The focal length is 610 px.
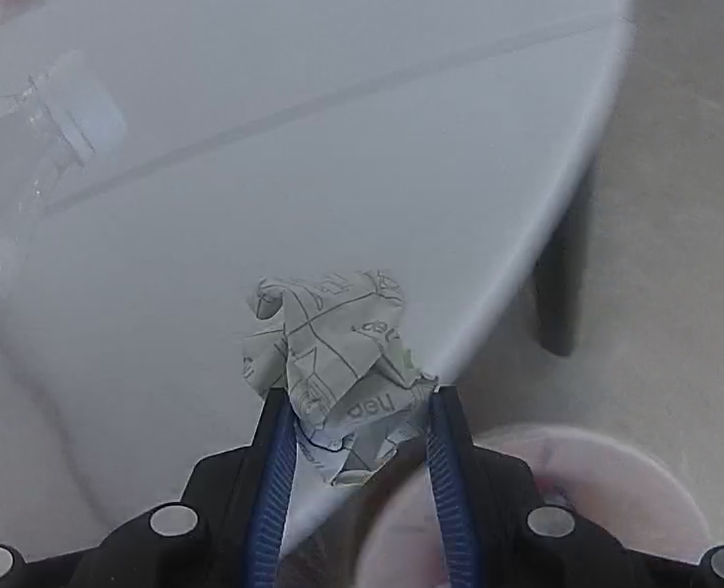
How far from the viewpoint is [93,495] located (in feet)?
0.72

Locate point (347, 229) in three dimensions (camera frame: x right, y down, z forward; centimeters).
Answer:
(-0.5, -2.4, 22.8)

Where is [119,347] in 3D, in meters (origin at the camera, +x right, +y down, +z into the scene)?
(-0.099, 0.023, 0.236)

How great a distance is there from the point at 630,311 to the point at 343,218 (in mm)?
806

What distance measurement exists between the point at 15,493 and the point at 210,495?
198mm

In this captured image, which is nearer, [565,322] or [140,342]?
[140,342]

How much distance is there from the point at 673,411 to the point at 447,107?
795mm

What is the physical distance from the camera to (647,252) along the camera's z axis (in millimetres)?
928

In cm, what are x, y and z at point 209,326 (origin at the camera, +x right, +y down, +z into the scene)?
(-5.9, 1.3, 22.9)

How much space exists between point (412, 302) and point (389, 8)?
0.463 ft

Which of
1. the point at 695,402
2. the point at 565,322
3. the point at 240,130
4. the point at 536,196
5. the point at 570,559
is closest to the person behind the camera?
the point at 570,559

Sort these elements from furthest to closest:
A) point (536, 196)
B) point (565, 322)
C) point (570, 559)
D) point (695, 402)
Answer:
point (695, 402)
point (565, 322)
point (536, 196)
point (570, 559)

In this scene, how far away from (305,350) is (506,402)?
2.745 feet

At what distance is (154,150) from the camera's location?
10.37 inches

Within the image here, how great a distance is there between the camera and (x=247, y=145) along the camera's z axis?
25.2 cm

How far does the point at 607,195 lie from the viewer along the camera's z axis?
97.4 centimetres

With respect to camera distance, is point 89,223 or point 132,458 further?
point 89,223

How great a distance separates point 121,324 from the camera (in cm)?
23.9

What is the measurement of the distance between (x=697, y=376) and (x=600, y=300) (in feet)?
0.66

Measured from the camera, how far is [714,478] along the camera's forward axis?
2.594ft

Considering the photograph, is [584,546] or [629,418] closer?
[584,546]

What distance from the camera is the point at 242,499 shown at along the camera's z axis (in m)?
0.09

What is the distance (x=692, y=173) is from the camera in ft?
3.11
